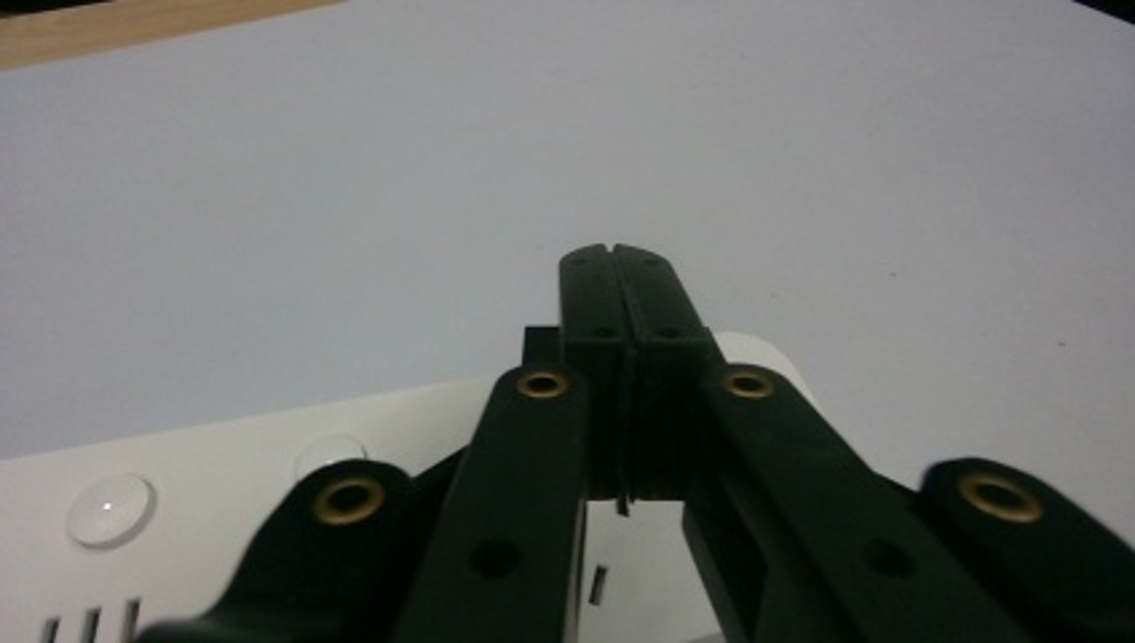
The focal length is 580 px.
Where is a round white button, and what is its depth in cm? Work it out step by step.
Location: (111, 507)
Edge pixels: (70, 511), (153, 511)
Span in pixels = 153 − 70 = 83 px
Physical span ≈ 1.5 cm
Depth = focal length × physical span ÷ span in pixels = 580 × 1.5 ÷ 83 = 10.5 cm
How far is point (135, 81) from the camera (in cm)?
26.2
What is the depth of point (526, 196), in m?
0.232
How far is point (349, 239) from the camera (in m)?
0.210
